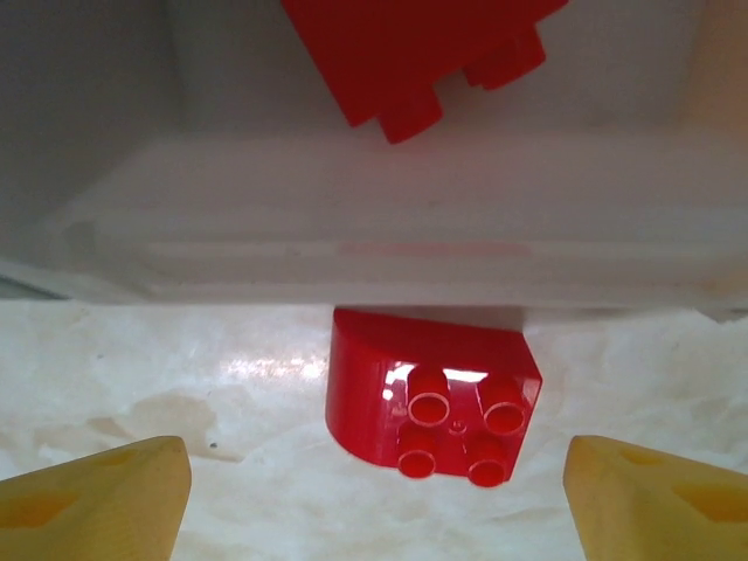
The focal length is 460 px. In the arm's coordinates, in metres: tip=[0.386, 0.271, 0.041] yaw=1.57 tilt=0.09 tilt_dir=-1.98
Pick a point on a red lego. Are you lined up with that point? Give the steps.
Red lego: pixel (433, 403)
Where the gripper would land: (381, 419)
Error right in the picture ~ 0.011 m
Error up in the picture ~ 0.006 m
Picture right, in the arm's axes = (cos(yaw), sin(yaw)) = (cos(1.57), sin(1.57)) = (0.001, 1.000)
Picture up, in the arm's axes = (-sin(yaw), cos(yaw)) = (-1.000, 0.001)
Move = error right * picture right + error up * picture up = 0.011 * (0.001, 1.000) + 0.006 * (-1.000, 0.001) = (-0.006, 0.011) m
Goal = tip + move = (0.386, 0.271) + (-0.006, 0.011) = (0.380, 0.282) m
Length of the move = sqrt((-0.006)**2 + 0.011**2) = 0.013 m
Lined up (within 0.02 m)? 0.013 < 0.02, so yes
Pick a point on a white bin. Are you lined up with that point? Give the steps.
White bin: pixel (386, 210)
Where the gripper would land: (381, 419)
Error right in the picture ~ 0.000 m
Error up in the picture ~ 0.045 m
Picture right, in the arm's axes = (cos(yaw), sin(yaw)) = (cos(1.57), sin(1.57)) = (0.001, 1.000)
Picture up, in the arm's axes = (-sin(yaw), cos(yaw)) = (-1.000, 0.001)
Move = error right * picture right + error up * picture up = 0.000 * (0.001, 1.000) + 0.045 * (-1.000, 0.001) = (-0.045, 0.000) m
Goal = tip + move = (0.386, 0.271) + (-0.045, 0.000) = (0.341, 0.271) m
Length of the move = sqrt((-0.045)**2 + 0.000**2) = 0.045 m
Lined up (within 0.02 m)? 0.045 >= 0.02, so no
